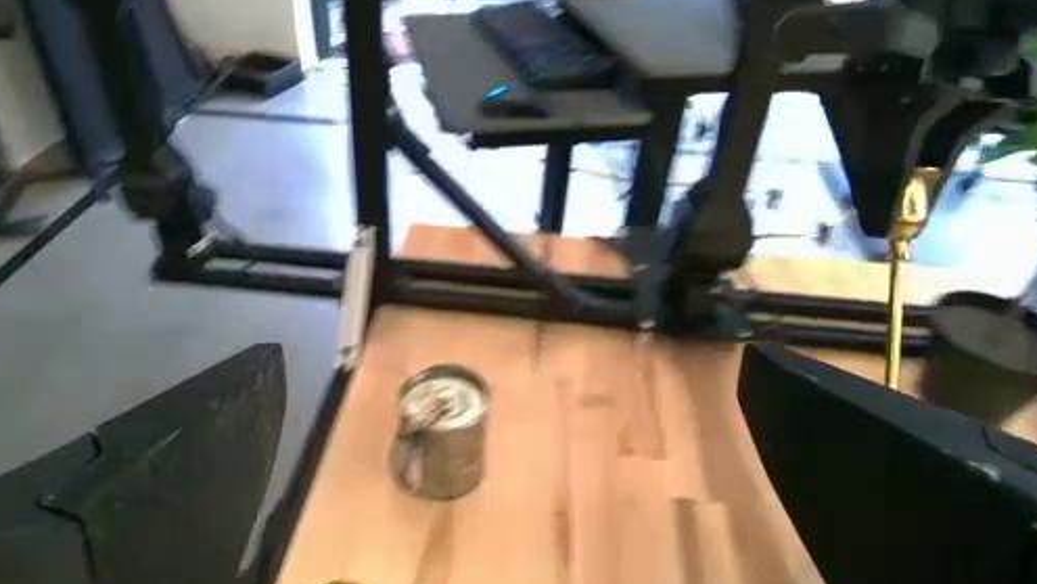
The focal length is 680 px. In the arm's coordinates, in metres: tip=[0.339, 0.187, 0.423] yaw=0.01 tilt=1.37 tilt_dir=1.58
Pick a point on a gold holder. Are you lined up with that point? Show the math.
Gold holder: at (916, 199)
Spot straight below the gripper: below the image
Error right in the image ≈ 0.210 m
Error up in the image ≈ 0.212 m
Image right, in the arm's axes = (cos(yaw), sin(yaw)) = (cos(0.01), sin(0.01)) = (1.000, 0.010)
Image up, in the arm's axes = (-sin(yaw), cos(yaw)) = (-0.010, 1.000)
Move = error right × image right + error up × image up = 0.210 × (1.000, 0.010) + 0.212 × (-0.010, 1.000) = (0.208, 0.214) m
New position = tip + move = (0.339, 0.187) + (0.208, 0.214) = (0.547, 0.401) m
Distance to move = √(0.208² + 0.214²) = 0.298 m
Lined up (within 0.02 m)? 0.298 ≥ 0.02, so no
